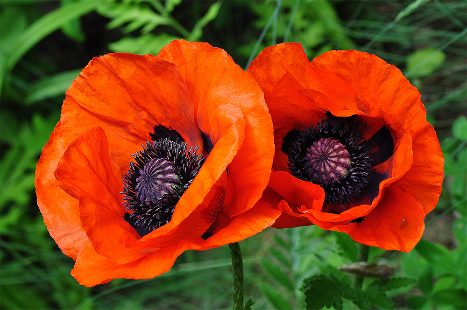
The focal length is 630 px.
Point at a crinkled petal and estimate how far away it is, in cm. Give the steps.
Position in the image: (121, 120)
Edges: (43, 215), (162, 60)
Apparent size = √((162 - 43)² + (215 - 60)²) = 195 px
True size ≈ 9.0 cm
Depth = focal length × true size / apparent size = 630 × 9.0 / 195 = 29.1 cm
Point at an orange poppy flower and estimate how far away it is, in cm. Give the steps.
Position in the image: (162, 169)
Edges: (61, 248), (248, 76)
Apparent size = √((248 - 61)² + (248 - 76)²) = 254 px
True size ≈ 11.1 cm
Depth = focal length × true size / apparent size = 630 × 11.1 / 254 = 27.5 cm
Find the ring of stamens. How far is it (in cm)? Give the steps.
Position in the image: (158, 183)
Edges: (133, 227), (180, 142)
Apparent size = √((180 - 133)² + (227 - 142)²) = 97 px
True size ≈ 4.3 cm
Depth = focal length × true size / apparent size = 630 × 4.3 / 97 = 27.9 cm
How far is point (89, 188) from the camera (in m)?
0.266
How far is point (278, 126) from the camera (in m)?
0.295
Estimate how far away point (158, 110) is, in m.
0.297
